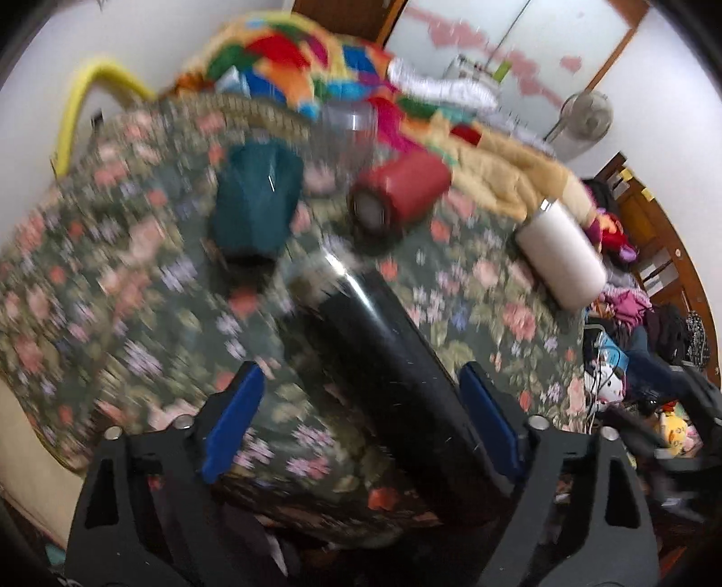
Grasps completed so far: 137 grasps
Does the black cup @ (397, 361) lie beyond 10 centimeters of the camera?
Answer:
yes
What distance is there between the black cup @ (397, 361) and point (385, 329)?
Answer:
~2 centimeters
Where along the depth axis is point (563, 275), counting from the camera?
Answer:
~27 centimeters
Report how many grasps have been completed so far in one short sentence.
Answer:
So far, 137 grasps have been completed.
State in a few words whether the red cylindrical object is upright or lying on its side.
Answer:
Lying on its side
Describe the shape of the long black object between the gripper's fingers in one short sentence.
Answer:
It is a long cylinder.
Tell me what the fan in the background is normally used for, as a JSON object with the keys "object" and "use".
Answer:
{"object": "fan", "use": "moving air to cool a room"}
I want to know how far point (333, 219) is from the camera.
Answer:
~25 centimeters
